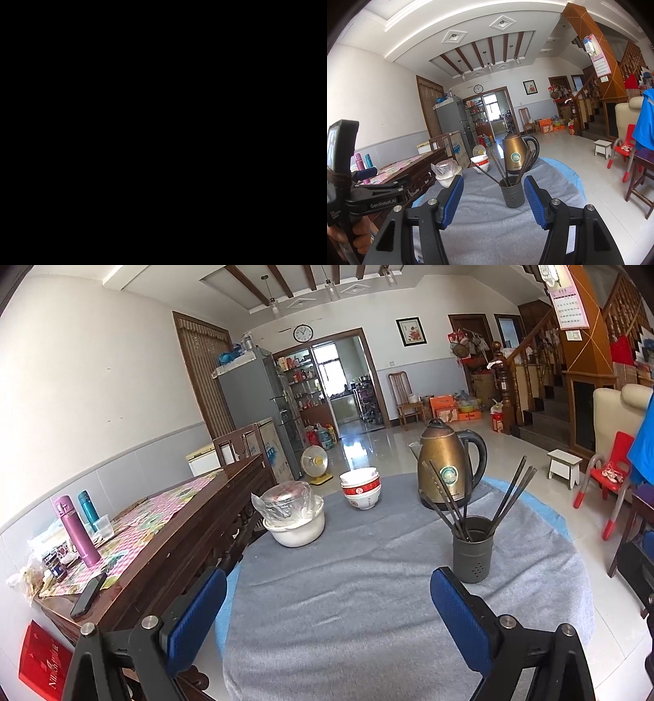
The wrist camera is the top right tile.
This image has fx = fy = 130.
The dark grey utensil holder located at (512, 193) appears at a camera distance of 40 cm.
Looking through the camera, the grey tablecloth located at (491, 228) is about 34 cm away.
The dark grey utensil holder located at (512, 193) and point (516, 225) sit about 11 cm from each other.
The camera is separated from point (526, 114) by 460 cm.
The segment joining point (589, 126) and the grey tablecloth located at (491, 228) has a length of 322 cm.
